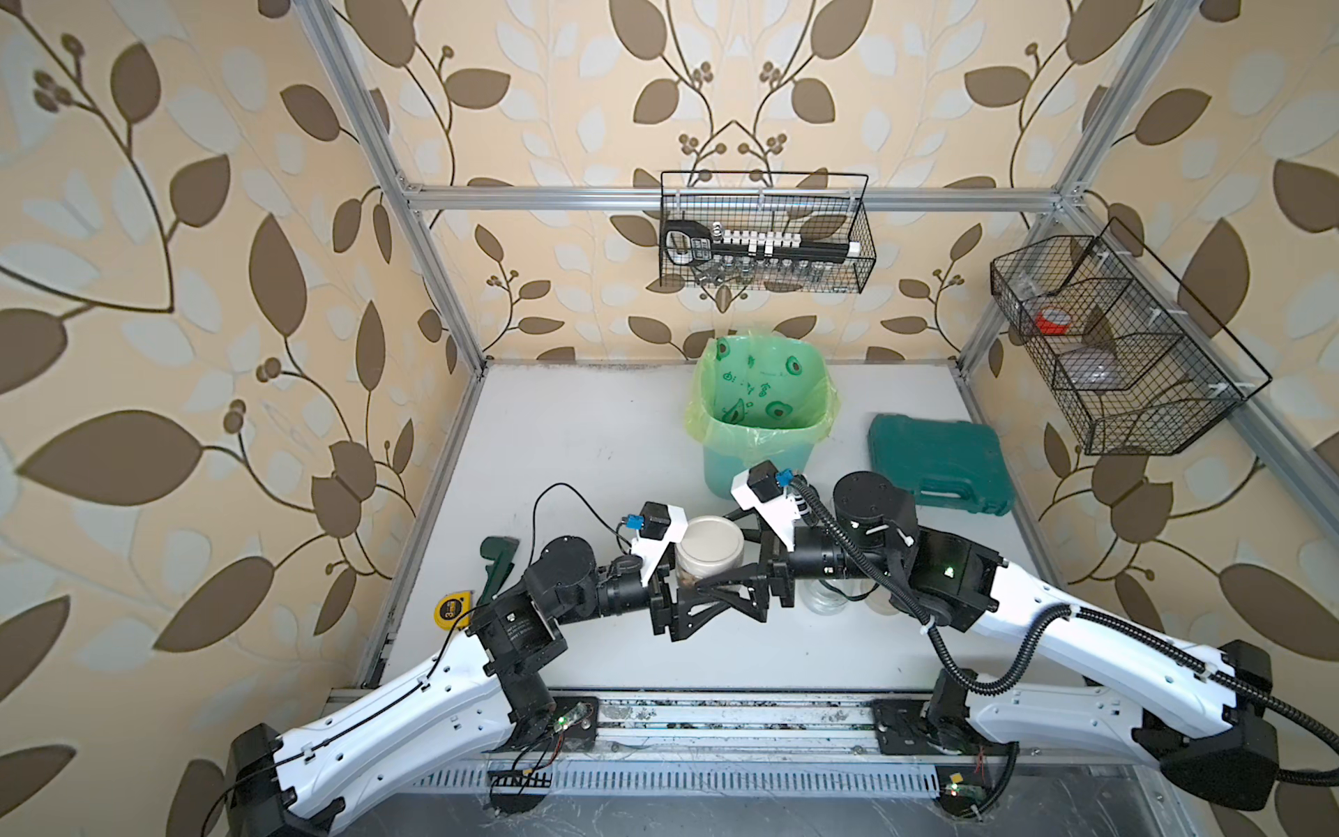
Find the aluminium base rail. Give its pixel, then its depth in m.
(586, 723), 0.747 m
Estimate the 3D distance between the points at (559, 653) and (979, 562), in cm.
44.1
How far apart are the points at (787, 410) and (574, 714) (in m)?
0.63
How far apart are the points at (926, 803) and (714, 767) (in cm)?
28.7
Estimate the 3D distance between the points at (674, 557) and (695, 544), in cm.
8.3
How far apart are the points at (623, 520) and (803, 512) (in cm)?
19.0
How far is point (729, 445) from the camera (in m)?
0.80
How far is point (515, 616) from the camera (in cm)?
55.0
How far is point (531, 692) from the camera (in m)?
0.66
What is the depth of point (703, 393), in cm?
82.7
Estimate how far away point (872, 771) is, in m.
0.72
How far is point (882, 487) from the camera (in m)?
0.48
